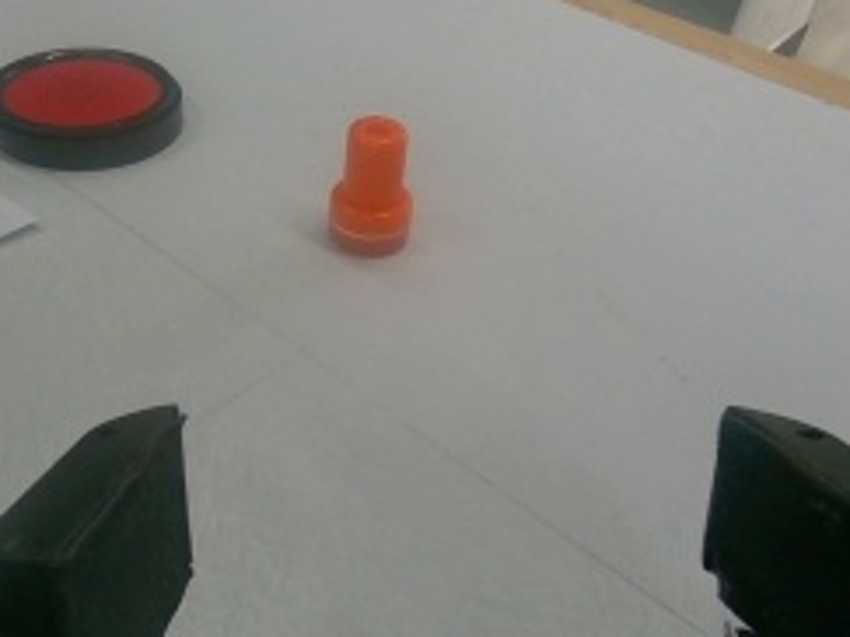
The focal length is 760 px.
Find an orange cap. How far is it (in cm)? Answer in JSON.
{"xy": [369, 197], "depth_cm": 23.0}
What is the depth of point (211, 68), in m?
0.32
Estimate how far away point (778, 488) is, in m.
0.09
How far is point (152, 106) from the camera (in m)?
0.27
